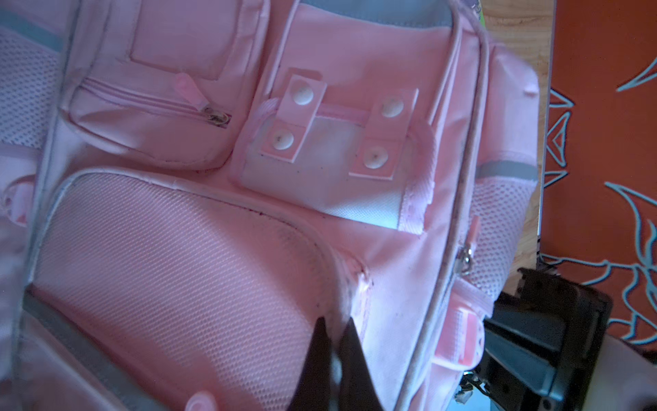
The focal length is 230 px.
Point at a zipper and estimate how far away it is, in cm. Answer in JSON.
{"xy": [158, 106], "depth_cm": 16.2}
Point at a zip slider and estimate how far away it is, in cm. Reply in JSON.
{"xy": [185, 87], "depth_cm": 16.2}
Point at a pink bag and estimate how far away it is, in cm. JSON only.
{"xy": [357, 214], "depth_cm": 11.8}
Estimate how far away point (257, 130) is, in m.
0.142
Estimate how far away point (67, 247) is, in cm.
14.1
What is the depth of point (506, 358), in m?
0.156
